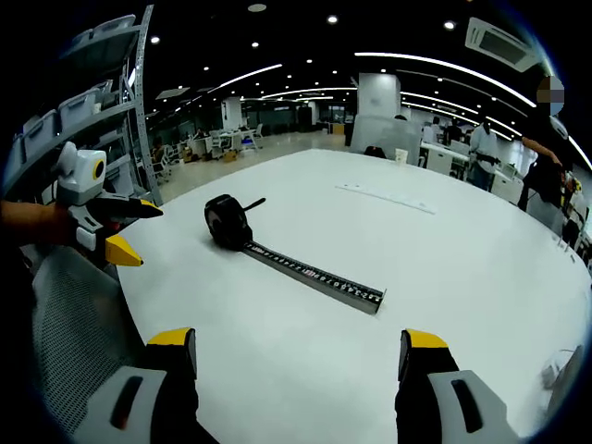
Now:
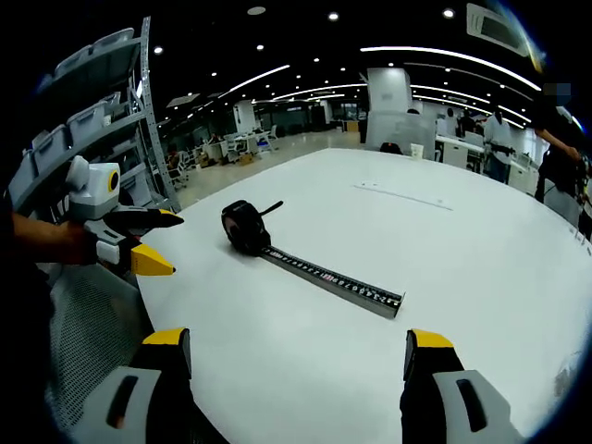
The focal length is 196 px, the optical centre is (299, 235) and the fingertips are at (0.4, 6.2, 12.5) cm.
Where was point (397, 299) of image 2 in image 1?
[379, 295]
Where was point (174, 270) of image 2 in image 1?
[142, 262]
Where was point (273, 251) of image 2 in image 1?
[255, 246]
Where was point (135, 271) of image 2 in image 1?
[110, 260]
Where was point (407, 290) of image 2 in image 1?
[388, 288]
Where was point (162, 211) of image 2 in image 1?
[143, 201]
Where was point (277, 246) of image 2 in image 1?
[259, 242]
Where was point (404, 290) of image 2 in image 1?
[385, 287]
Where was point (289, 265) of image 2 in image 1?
[271, 260]
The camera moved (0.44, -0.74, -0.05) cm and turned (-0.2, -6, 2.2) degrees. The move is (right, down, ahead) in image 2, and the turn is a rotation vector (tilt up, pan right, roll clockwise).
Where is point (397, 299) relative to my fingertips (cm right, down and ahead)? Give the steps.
Same point in image 1: (379, 295)
Lens distortion: too large to triangulate
Depth by eye ≈ 20.2 cm
Right of the camera ≈ 11.7 cm
Down from the camera ≈ 7.5 cm
Offset = (right, down, depth) - fingertips = (11.7, 7.5, 20.2) - (0.4, 6.2, 12.5) = (11.3, 1.3, 7.7) cm
Would the fingertips close on that exact spot? no
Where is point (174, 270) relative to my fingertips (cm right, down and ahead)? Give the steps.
Same point in image 1: (142, 262)
Lens distortion: too large to triangulate
Depth by eye ≈ 15.9 cm
Right of the camera ≈ -12.0 cm
Down from the camera ≈ 3.3 cm
Offset = (right, down, depth) - fingertips = (-12.0, 3.3, 15.9) - (0.4, 6.2, 12.5) = (-12.4, -2.9, 3.4) cm
Would the fingertips close on that exact spot? no
